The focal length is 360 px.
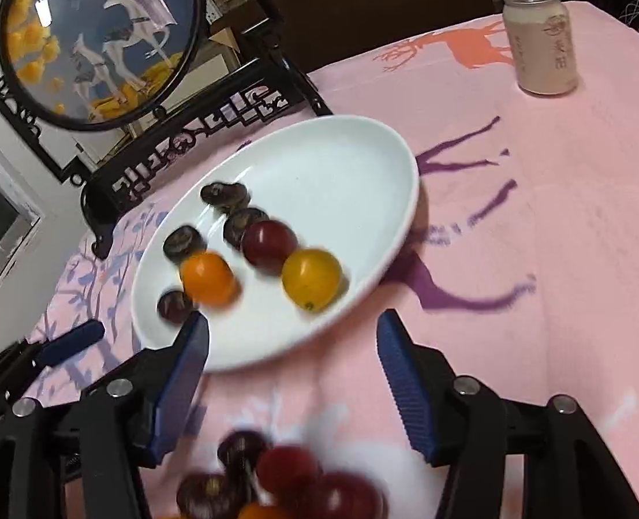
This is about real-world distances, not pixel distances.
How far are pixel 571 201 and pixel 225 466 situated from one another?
0.255 m

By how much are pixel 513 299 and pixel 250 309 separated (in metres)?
0.173

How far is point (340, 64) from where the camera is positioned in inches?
19.41

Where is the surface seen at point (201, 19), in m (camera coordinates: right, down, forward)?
(-0.142, -0.293, 0.345)

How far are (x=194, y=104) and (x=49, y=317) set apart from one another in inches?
15.20

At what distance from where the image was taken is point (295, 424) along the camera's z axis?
0.185 meters

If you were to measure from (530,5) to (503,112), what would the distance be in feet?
0.334

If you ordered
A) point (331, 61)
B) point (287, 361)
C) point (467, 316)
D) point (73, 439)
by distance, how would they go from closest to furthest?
1. point (73, 439)
2. point (467, 316)
3. point (287, 361)
4. point (331, 61)

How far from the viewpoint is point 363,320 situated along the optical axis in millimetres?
211

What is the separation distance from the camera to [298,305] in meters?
0.209

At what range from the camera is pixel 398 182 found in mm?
240

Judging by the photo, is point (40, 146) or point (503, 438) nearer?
point (503, 438)

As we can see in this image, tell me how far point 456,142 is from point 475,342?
171 millimetres

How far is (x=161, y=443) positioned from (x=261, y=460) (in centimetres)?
10.2

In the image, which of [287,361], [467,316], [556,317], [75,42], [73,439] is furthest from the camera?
[75,42]

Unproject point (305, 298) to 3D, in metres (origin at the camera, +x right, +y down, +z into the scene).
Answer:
(-0.008, 0.022, 0.203)

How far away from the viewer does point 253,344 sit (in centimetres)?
22.8

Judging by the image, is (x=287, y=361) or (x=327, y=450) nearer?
(x=327, y=450)

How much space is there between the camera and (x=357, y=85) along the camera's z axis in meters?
0.422

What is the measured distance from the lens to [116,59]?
1.137ft

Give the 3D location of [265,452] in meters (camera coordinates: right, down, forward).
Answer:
(-0.025, 0.096, 0.155)

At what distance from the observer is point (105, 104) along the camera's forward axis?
379 millimetres
